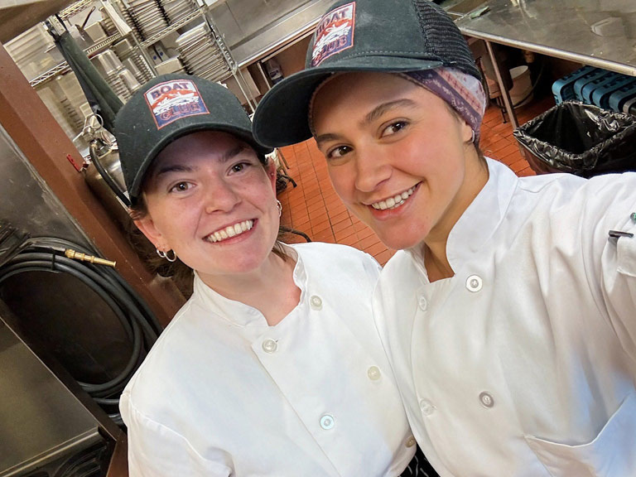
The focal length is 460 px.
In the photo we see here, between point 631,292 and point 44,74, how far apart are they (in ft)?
17.9

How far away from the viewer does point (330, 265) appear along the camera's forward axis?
4.89 ft

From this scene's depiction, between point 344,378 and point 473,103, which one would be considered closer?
point 473,103

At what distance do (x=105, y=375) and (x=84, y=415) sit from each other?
28 cm

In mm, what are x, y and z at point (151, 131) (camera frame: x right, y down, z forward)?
(-390, -250, 1068)

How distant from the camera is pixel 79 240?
2190 millimetres

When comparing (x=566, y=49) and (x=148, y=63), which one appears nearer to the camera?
(x=566, y=49)

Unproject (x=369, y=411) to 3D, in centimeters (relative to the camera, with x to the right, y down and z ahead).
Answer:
(13, 45, 121)

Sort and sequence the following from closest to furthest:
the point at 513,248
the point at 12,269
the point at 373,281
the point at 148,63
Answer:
1. the point at 513,248
2. the point at 373,281
3. the point at 12,269
4. the point at 148,63

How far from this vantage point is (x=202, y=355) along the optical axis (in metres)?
1.17

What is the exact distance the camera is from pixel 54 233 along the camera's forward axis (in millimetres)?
2144

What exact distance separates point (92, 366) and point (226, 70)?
15.2 ft

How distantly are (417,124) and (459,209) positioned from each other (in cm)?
21

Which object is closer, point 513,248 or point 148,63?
point 513,248

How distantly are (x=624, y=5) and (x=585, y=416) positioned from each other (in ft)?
9.70

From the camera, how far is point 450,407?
100 centimetres

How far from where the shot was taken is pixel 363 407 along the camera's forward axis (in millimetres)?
1207

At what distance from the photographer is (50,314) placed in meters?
2.33

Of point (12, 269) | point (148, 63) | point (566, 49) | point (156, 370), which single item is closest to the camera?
point (156, 370)

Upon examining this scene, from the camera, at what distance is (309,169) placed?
18.1 feet

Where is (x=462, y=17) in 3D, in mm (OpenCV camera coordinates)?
(1379, -2111, 4464)

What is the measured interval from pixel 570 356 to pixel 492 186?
0.33 metres

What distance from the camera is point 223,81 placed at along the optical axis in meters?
6.45
